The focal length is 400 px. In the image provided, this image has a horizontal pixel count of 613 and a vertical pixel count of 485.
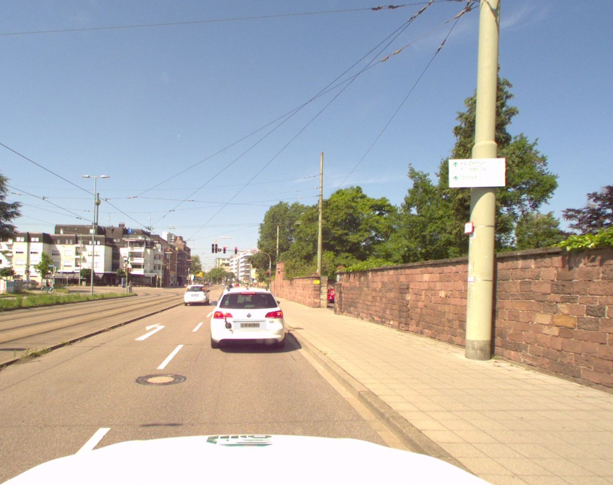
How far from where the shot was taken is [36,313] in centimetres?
1697

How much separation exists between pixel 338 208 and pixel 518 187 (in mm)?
17154

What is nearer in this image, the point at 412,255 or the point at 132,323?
the point at 132,323

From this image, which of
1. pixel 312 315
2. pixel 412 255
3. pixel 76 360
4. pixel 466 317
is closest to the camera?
pixel 76 360

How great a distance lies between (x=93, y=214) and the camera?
1222 inches

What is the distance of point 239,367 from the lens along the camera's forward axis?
23.0 feet

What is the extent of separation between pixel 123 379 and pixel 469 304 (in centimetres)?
670

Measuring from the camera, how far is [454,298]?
866cm

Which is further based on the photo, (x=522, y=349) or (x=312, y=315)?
(x=312, y=315)

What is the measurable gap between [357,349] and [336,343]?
91 centimetres

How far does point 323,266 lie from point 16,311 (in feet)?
72.0

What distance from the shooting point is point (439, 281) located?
10.4 meters

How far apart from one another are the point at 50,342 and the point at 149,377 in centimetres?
481

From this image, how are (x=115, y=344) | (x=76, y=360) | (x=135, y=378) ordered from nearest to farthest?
(x=135, y=378)
(x=76, y=360)
(x=115, y=344)

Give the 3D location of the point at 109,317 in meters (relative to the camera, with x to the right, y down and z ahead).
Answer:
(-8.85, 3.27, 16.38)

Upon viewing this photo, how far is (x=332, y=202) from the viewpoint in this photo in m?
50.4

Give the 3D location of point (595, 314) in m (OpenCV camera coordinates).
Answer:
(3.81, 1.00, 6.18)

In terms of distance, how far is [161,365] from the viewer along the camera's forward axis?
22.9 feet

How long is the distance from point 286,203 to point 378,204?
14.5 m

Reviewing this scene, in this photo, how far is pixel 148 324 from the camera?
14.7 metres

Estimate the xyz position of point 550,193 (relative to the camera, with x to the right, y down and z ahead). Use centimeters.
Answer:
(1995, -382, 3872)

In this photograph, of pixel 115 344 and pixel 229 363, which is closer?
pixel 229 363

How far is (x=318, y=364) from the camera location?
7.47 metres
